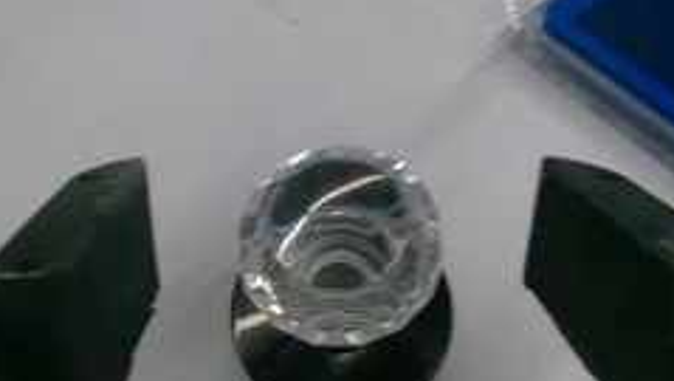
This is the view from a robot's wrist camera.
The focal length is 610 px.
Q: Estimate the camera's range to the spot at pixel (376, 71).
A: 20.5 centimeters
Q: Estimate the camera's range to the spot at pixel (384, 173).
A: 10.5 centimeters
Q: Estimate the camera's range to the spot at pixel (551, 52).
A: 19.5 centimeters
